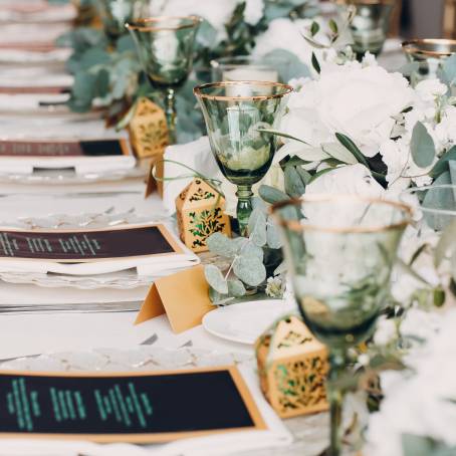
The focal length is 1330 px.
Any idea how wide the gold favor box at pixel (x=292, y=369) is? I need it in inches. Roughly is fine. 2 inches
What's the range from the camera to the gold-rimmed drinking glass at pixel (x=243, y=133)? I need it in inches. Roughly is fine. 48 inches
